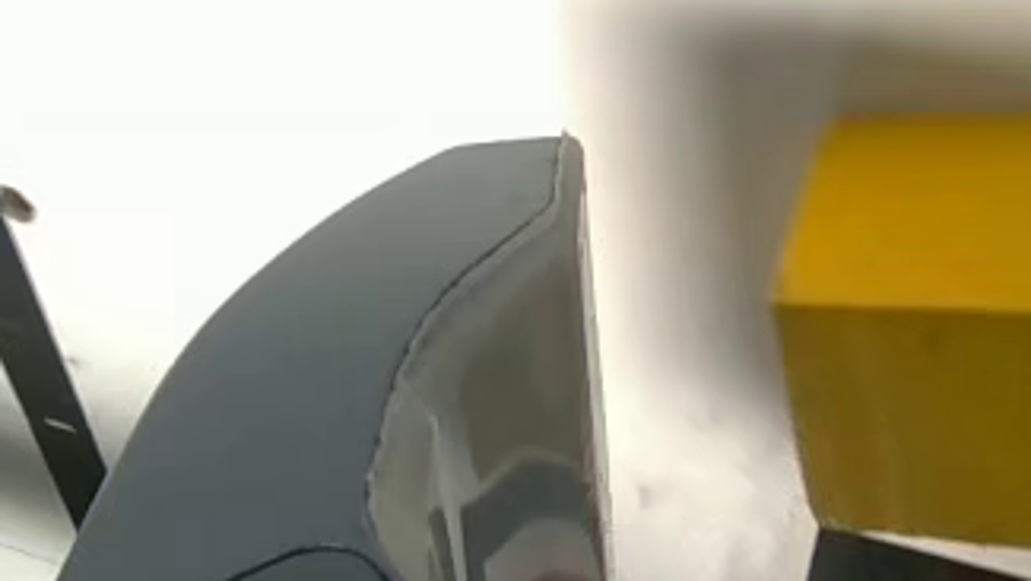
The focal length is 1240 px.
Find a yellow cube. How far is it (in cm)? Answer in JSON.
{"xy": [956, 277], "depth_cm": 14.2}
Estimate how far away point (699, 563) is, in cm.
25.1
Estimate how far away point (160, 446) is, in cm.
8.4
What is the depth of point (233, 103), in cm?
21.1
